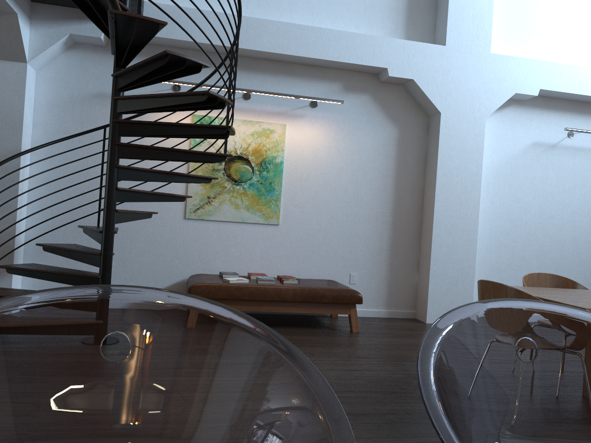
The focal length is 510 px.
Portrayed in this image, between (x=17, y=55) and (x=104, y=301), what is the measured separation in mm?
5454

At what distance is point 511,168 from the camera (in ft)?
22.0

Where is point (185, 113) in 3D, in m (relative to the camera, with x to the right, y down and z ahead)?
(-1.26, -1.23, 5.85)

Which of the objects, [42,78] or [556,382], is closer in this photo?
[556,382]

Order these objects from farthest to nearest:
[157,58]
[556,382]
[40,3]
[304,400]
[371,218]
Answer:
[371,218] → [40,3] → [157,58] → [556,382] → [304,400]

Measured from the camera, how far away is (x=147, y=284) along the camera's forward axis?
5.79 metres

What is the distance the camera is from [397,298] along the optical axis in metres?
6.41

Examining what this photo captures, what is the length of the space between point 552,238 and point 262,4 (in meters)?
4.79

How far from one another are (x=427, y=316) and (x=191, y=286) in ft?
9.53

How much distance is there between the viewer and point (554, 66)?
21.2 ft

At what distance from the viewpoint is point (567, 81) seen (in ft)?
21.3

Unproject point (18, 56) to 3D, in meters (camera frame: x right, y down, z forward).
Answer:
(-2.80, -1.67, 5.17)

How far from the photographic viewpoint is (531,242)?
6776 millimetres

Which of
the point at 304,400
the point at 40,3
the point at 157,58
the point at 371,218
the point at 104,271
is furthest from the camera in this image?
the point at 371,218

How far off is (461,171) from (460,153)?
8.8 inches

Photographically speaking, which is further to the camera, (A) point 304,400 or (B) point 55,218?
(B) point 55,218

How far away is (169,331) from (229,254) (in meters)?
5.33

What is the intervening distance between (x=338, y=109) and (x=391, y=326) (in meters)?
2.64

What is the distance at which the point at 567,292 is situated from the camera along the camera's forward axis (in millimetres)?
3646

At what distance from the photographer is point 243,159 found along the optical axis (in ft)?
19.6

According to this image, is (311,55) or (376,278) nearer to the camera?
(311,55)

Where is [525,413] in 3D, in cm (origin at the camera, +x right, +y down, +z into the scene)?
(36, 30, 80)

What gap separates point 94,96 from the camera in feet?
18.5
